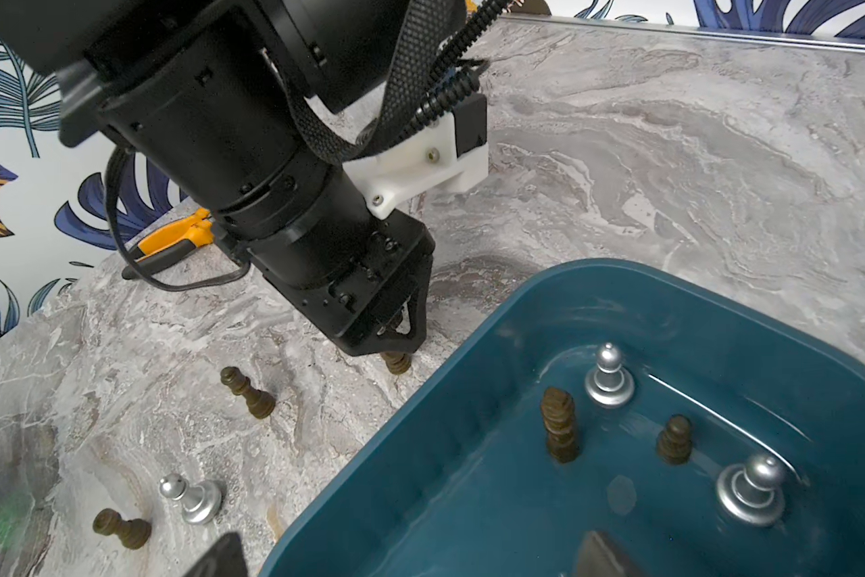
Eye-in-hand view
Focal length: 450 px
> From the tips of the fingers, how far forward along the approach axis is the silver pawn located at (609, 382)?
5.5 in
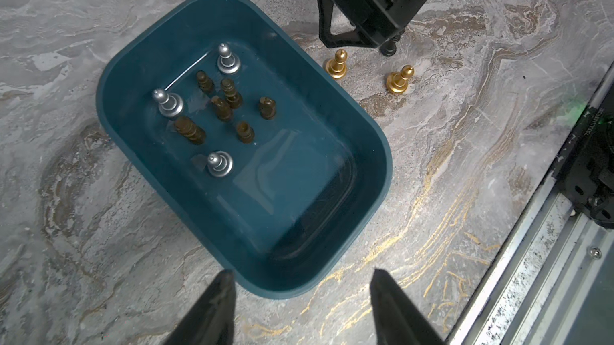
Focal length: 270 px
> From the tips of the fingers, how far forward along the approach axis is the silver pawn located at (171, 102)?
7.6 in
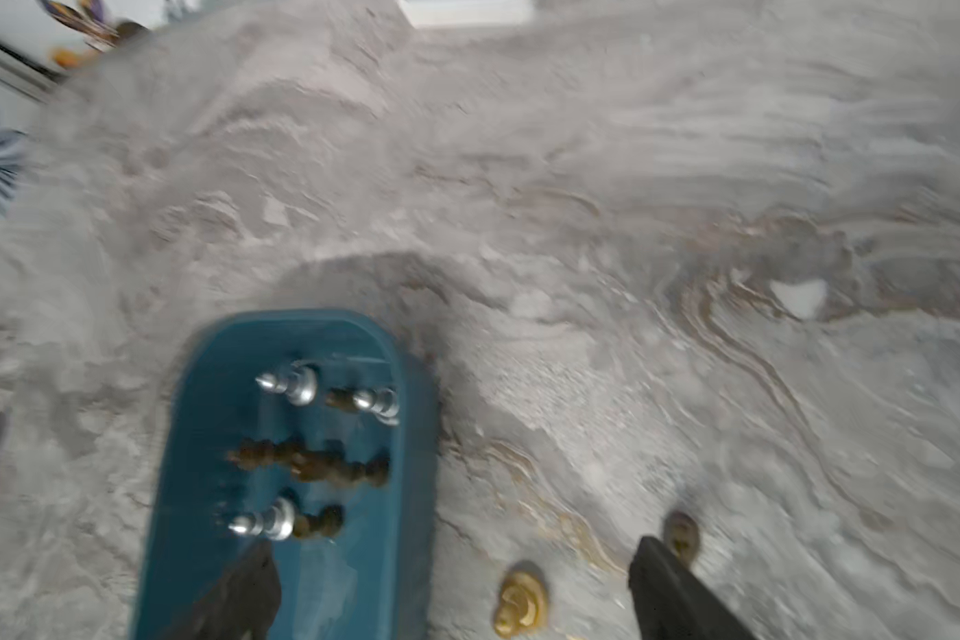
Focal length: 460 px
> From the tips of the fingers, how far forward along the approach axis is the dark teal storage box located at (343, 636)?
3.8 in
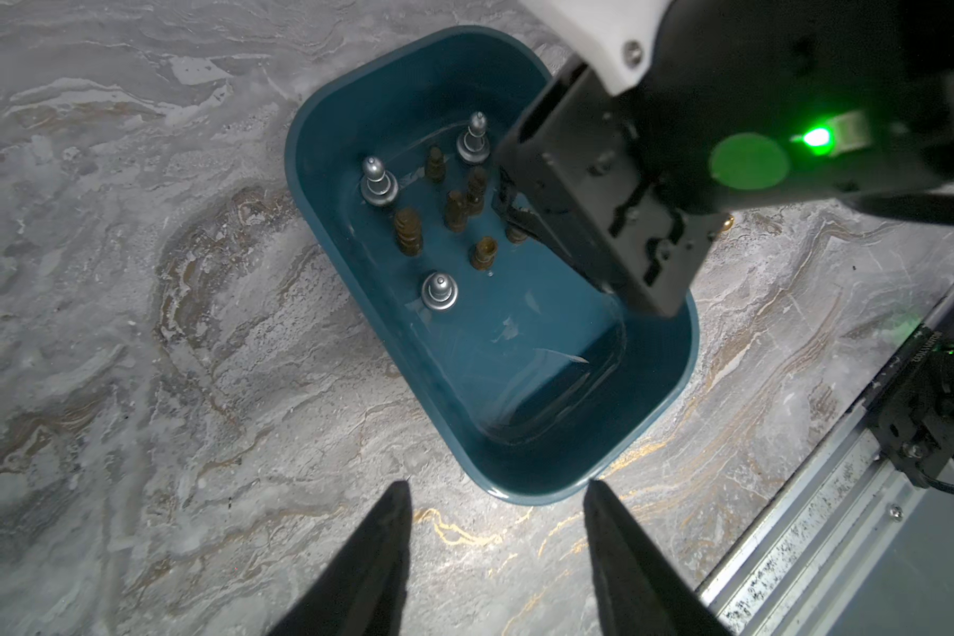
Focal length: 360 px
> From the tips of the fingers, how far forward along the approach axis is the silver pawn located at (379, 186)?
7.0 in
